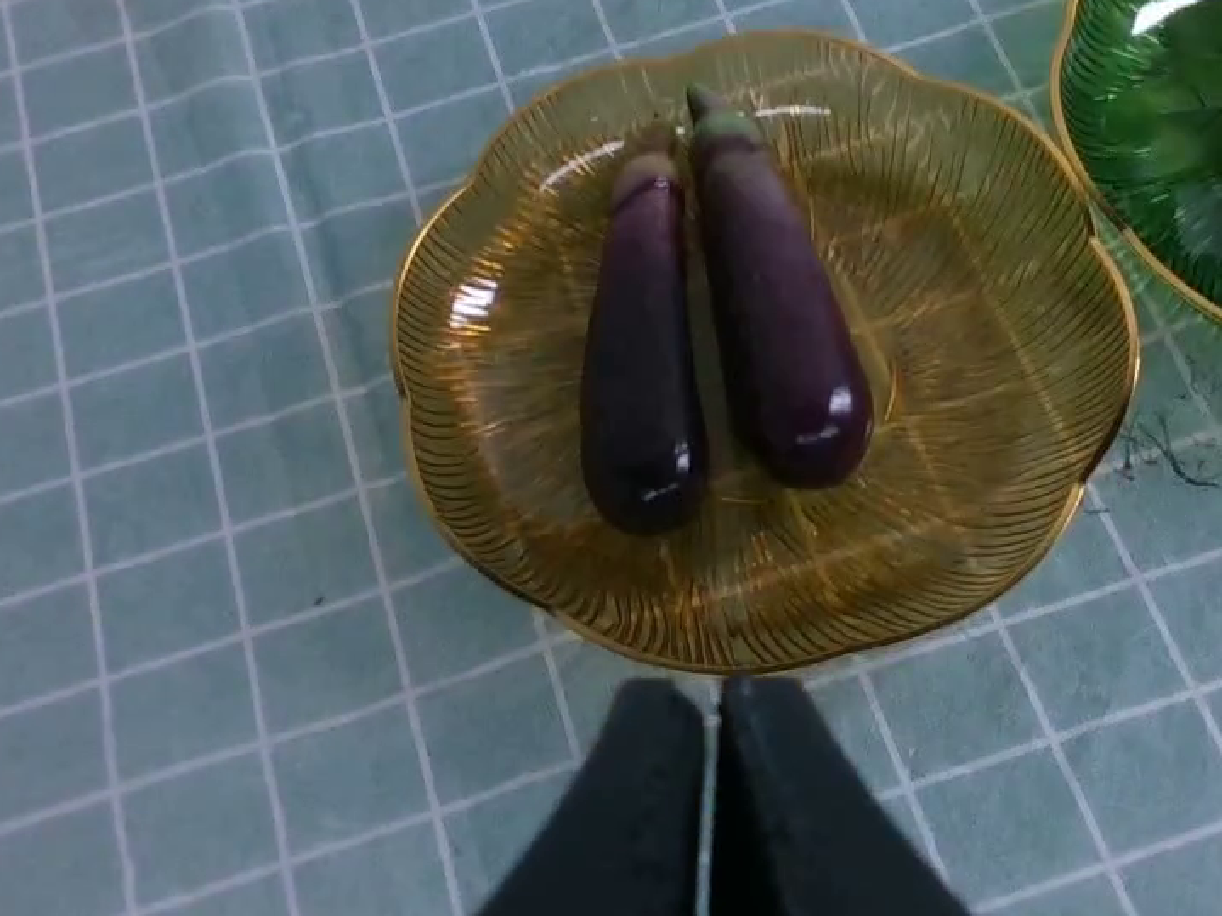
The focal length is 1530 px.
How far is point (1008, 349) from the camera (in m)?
0.539
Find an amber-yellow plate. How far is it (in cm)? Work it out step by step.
Pixel: (974, 461)
Opposite edges: (403, 431), (1121, 276)
Size in the image = √((1121 − 403)² + (431 − 276)²) = 735 px
Actual size ≈ 24.6 cm
Depth = focal length × actual size / size in the image = 1530 × 24.6 / 735 = 51.2 cm
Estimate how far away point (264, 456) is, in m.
0.547
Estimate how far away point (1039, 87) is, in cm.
60.2
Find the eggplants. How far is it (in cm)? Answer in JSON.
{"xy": [777, 308], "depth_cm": 50.4}
